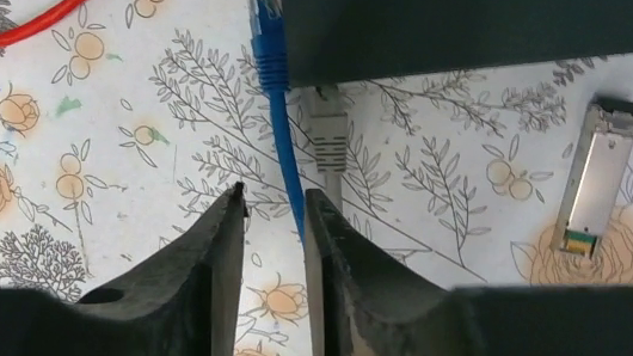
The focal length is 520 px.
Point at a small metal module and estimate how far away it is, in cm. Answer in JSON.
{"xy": [598, 163], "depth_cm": 18.0}
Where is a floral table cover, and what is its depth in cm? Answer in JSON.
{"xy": [11, 166], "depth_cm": 22.6}
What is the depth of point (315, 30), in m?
0.173
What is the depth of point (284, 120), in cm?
19.2
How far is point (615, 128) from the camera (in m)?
0.175
